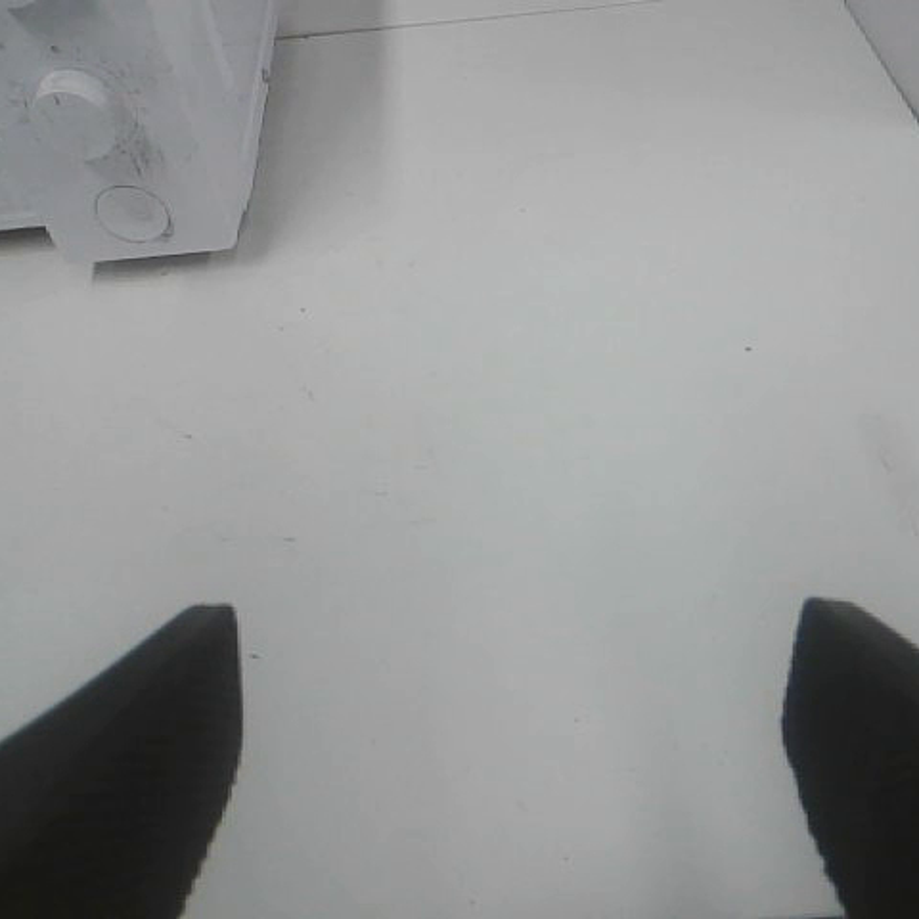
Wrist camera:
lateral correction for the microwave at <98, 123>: left
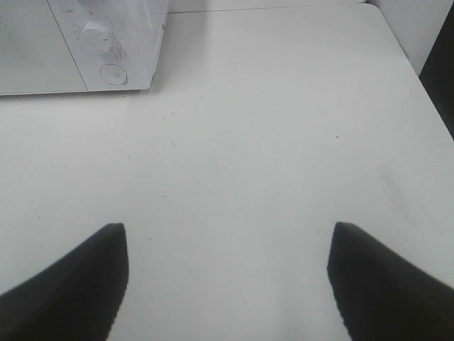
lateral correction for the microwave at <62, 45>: left
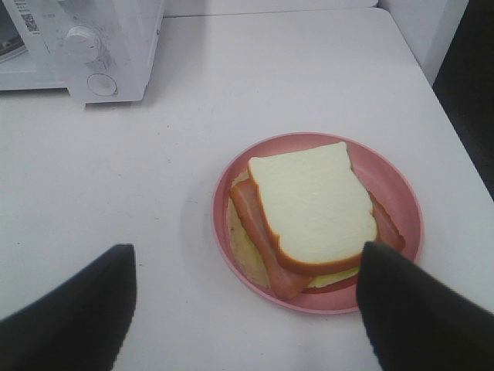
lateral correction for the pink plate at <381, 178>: right
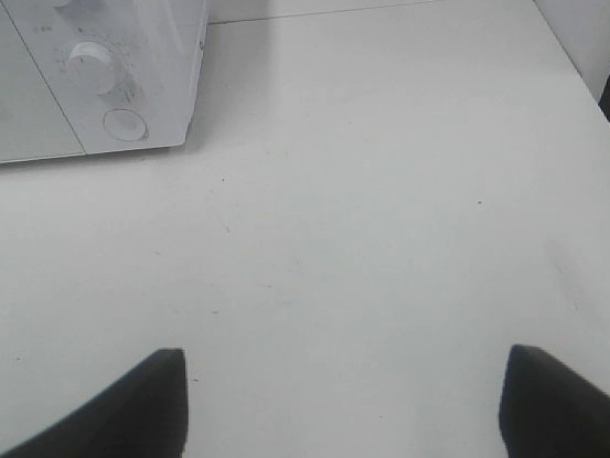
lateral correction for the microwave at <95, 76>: left
